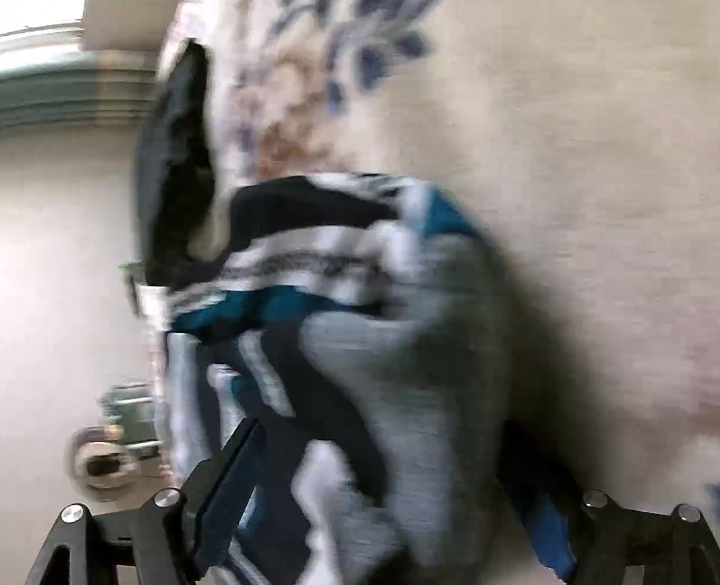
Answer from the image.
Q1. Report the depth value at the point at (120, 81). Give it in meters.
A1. About 1.345 m.

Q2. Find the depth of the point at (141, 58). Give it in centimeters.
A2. Estimated at 126.7 cm.

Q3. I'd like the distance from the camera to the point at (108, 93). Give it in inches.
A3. It's roughly 53.3 in from the lens.

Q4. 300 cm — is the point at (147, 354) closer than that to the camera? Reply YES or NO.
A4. YES.

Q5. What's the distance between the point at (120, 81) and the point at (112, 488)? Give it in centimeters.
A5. It's about 222.5 cm.

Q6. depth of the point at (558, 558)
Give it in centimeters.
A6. Its depth is about 5.7 cm.

